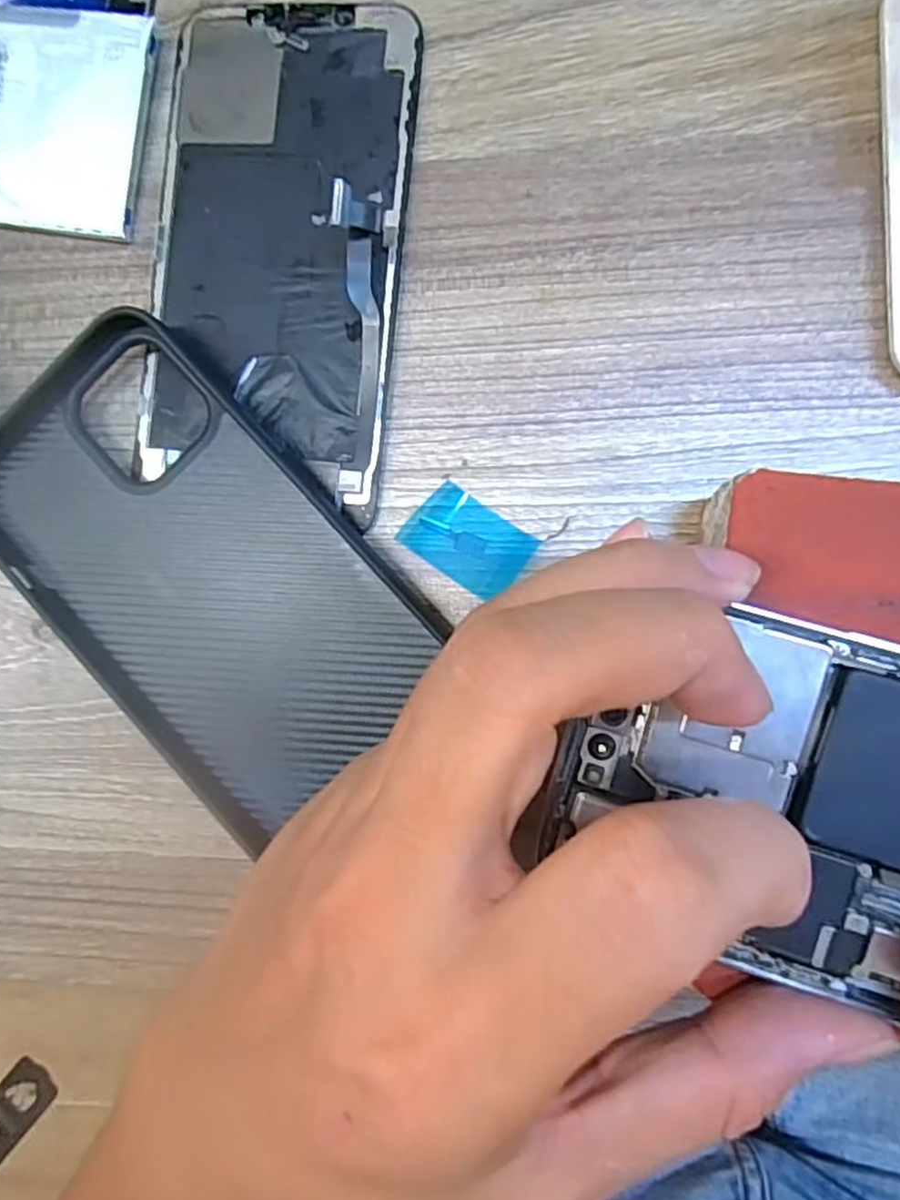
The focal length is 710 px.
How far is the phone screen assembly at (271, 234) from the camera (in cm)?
20.6
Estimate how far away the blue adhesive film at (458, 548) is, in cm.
20.1
